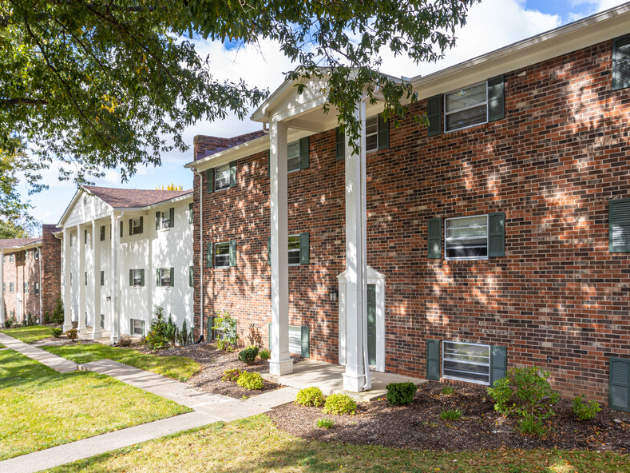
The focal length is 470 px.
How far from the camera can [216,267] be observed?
1704 centimetres

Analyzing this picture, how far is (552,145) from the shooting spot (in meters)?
8.52

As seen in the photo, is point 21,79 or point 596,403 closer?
point 596,403

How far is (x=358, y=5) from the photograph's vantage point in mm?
6414

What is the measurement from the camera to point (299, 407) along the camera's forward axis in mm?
9318

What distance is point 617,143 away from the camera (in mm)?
7781

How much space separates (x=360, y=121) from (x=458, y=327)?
4704mm

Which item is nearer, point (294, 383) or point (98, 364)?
point (294, 383)

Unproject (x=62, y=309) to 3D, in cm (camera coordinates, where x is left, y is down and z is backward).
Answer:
(1683, 488, -3110)

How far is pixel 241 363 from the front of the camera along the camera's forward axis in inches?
527

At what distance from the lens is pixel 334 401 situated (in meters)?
8.82

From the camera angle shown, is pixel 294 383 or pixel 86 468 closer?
pixel 86 468

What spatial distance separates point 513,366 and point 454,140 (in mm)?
4697

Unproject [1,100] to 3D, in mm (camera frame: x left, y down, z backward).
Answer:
(5708, -2474, -8497)

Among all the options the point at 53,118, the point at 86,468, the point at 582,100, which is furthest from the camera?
the point at 53,118

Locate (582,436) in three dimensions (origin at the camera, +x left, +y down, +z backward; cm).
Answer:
(-389, 291, -683)

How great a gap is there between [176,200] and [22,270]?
25.0m

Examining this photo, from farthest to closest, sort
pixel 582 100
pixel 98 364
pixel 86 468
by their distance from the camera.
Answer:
pixel 98 364
pixel 582 100
pixel 86 468

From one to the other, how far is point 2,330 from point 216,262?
2246 centimetres

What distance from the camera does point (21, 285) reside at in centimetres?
3714

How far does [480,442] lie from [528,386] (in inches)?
46.6

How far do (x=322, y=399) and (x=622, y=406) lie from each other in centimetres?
518

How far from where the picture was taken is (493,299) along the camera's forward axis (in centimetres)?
930
